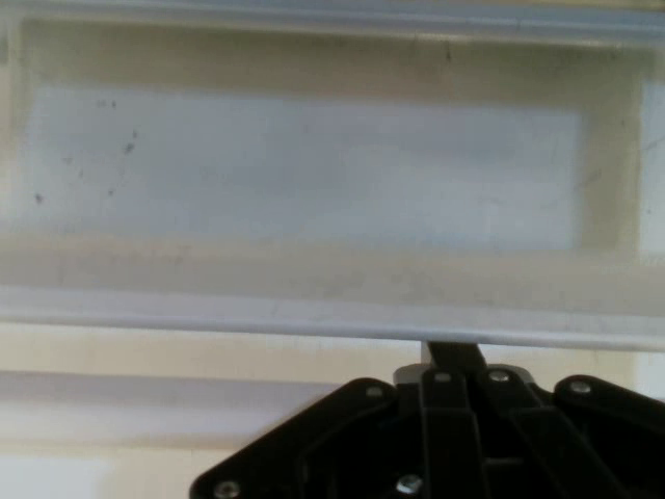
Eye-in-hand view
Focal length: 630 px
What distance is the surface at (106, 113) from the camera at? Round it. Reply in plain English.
Depth: 36cm.
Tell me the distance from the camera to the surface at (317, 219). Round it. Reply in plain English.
About 36cm.
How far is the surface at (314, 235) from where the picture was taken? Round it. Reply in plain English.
36cm or so.
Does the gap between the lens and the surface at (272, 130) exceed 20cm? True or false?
True.
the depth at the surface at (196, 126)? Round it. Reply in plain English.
It's roughly 36cm from the lens.
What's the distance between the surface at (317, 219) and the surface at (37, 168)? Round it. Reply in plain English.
It's about 16cm.
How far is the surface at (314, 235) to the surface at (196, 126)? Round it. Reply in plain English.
Somewhere around 9cm.
